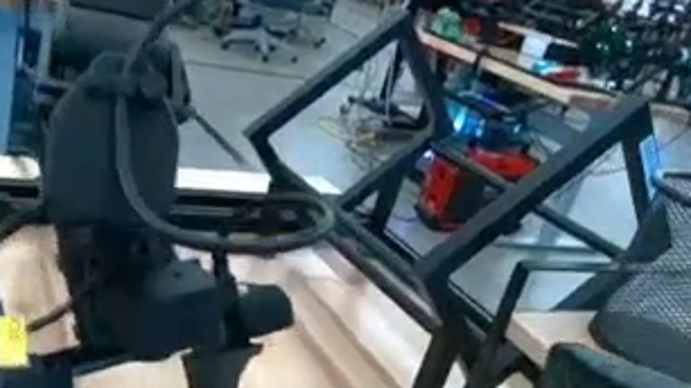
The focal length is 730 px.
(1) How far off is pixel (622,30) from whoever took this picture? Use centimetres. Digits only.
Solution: 398
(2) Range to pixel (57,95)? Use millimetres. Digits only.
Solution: 366
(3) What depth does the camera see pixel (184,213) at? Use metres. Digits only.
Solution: 0.79
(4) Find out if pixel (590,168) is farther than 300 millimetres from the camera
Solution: yes
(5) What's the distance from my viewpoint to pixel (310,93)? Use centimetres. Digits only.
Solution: 75
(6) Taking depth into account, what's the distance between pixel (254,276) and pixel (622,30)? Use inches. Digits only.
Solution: 144
